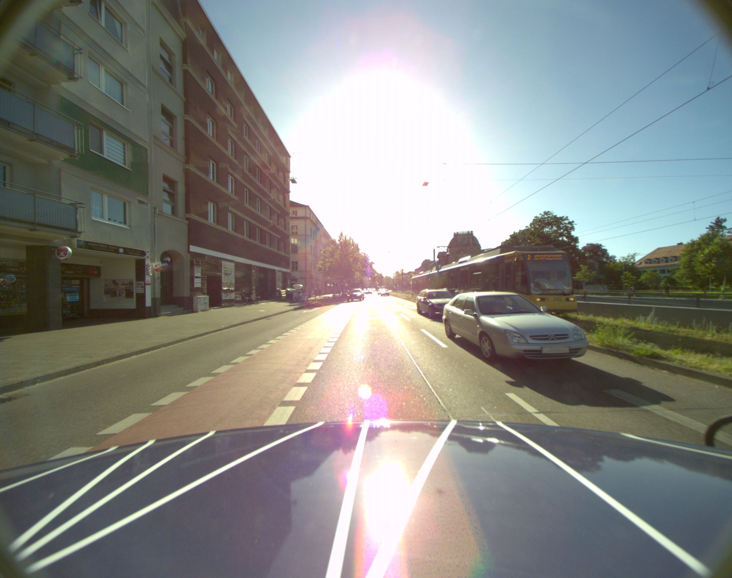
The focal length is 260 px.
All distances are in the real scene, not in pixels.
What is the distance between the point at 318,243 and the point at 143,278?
4276cm

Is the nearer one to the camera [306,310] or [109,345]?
[109,345]

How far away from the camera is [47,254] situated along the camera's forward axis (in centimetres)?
930

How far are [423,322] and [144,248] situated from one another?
14.5 meters

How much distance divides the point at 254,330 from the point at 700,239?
3417 inches

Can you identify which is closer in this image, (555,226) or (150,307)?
(150,307)

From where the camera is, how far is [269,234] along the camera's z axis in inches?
1160

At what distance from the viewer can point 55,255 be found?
9.42 meters

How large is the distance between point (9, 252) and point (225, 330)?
8.33 metres

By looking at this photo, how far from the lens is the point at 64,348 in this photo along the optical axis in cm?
750

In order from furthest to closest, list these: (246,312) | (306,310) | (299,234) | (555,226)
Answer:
(555,226) → (299,234) → (306,310) → (246,312)

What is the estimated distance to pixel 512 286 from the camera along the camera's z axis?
12.9 m

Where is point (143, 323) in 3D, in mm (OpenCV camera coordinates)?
(-10919, 1530, 12552)

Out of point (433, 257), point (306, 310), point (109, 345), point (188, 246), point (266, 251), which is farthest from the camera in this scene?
point (433, 257)

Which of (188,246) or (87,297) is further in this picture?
(188,246)

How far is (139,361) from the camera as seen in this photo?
6.69 m

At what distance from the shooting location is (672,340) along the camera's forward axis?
23.9ft

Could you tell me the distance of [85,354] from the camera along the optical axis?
22.7 feet

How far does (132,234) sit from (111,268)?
8.76 feet

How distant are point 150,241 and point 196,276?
373 centimetres

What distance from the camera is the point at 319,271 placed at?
5506cm

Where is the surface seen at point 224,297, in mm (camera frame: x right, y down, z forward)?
(-11166, 456, 20156)

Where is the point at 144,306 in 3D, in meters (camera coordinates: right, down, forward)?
(-11.52, 0.75, 13.28)
